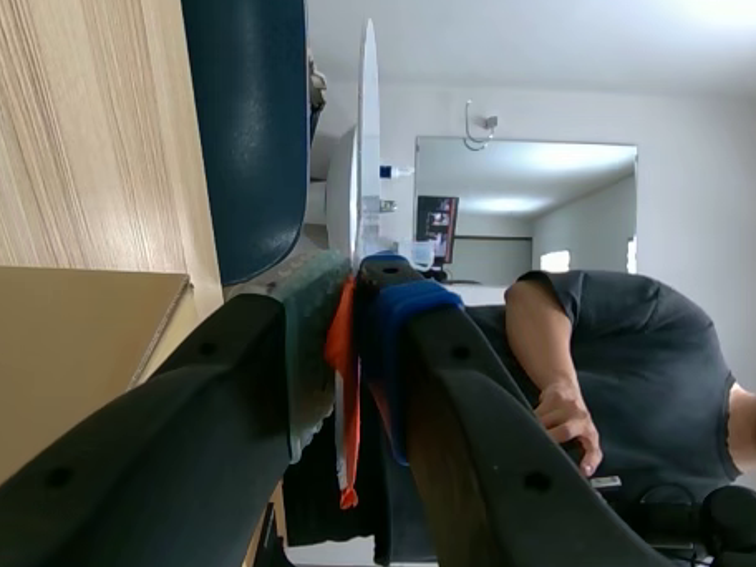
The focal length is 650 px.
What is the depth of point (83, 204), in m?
0.341
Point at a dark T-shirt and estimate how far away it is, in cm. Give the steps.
Pixel: (655, 375)
Edges: (607, 273), (688, 490)
Size in the image = sqrt((688 - 607)**2 + (490 - 273)**2) = 232 px
Physical size ~ 35.3 cm
Distance = focal length * physical size / size in the image = 650 * 35.3 / 232 = 98.9 cm
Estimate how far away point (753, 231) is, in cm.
246.0
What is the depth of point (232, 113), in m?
0.554
